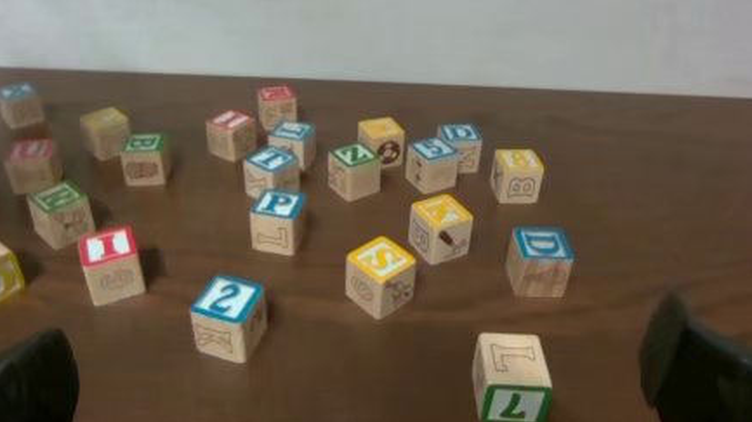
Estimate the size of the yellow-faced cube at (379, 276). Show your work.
Physical size ~ 4.4 cm
Edge pixels: (349, 297), (411, 256)
Size in the image = sqrt((411 - 349)**2 + (297 - 256)**2) = 74 px
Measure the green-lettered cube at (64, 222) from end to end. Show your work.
Physical size ~ 3.8 cm
Edge pixels: (51, 188), (72, 242)
Size in the image = sqrt((72 - 51)**2 + (242 - 188)**2) = 58 px
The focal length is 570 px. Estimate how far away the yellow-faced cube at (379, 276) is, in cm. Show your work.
Depth = focal length * physical size / size in the image = 570 * 4.4 / 74 = 33.9 cm
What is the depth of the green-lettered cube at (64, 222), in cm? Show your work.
Depth = focal length * physical size / size in the image = 570 * 3.8 / 58 = 37.3 cm
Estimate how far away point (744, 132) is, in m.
0.521
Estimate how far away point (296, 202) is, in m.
0.361
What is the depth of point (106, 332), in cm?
30.9
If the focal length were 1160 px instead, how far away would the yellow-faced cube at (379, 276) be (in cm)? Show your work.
Depth = focal length * physical size / size in the image = 1160 * 4.4 / 74 = 69.0 cm
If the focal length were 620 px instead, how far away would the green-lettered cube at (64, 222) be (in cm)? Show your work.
Depth = focal length * physical size / size in the image = 620 * 3.8 / 58 = 40.6 cm
